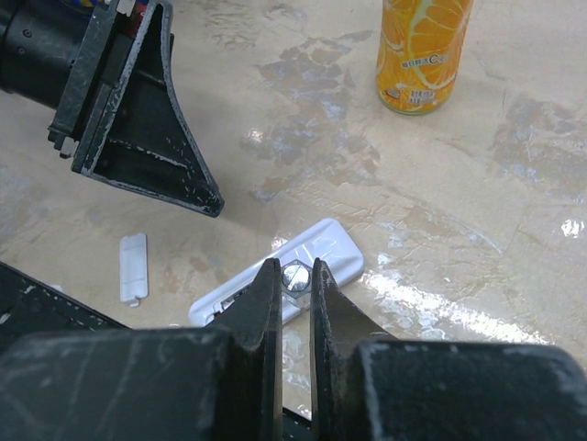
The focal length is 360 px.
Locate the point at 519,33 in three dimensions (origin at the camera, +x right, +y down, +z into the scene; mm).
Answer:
(197, -173, 321)

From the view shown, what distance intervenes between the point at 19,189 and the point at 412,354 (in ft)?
1.416

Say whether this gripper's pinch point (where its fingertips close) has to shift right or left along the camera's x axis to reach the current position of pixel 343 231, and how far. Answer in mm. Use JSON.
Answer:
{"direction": "right", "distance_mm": 33}

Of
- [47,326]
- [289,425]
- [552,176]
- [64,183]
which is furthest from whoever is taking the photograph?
[64,183]

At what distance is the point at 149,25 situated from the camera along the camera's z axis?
6.98 inches

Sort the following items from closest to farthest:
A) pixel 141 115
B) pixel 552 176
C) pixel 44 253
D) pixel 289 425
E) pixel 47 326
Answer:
pixel 141 115 < pixel 289 425 < pixel 552 176 < pixel 47 326 < pixel 44 253

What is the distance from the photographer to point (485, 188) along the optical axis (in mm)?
275

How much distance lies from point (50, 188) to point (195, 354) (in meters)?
0.388

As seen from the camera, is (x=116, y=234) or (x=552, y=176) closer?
(x=552, y=176)

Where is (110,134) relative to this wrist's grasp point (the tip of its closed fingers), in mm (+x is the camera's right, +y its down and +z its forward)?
(-101, -67, 44)

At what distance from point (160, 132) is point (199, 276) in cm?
12.5

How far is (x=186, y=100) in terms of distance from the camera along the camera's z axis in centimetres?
35.6

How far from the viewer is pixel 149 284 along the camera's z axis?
294mm

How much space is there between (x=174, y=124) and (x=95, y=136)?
42 mm

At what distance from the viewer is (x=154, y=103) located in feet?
0.653

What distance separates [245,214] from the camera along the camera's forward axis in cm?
30.1

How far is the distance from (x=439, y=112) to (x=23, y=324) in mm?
390

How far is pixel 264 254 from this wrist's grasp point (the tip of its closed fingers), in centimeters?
14.0

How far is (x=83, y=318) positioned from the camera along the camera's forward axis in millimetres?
289

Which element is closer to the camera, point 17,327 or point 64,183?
point 17,327

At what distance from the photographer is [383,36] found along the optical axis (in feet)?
0.866

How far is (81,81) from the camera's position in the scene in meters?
0.183

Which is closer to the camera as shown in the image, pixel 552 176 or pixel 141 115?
pixel 141 115

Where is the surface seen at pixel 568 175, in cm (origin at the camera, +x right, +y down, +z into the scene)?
(20.1, -3.8, 26.8)

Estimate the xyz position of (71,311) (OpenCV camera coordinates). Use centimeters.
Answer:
(-18.7, 7.0, 29.2)

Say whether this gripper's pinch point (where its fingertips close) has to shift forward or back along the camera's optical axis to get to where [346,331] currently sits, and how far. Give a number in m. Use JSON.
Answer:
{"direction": "back", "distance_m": 0.071}

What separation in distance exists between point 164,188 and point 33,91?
0.277 feet
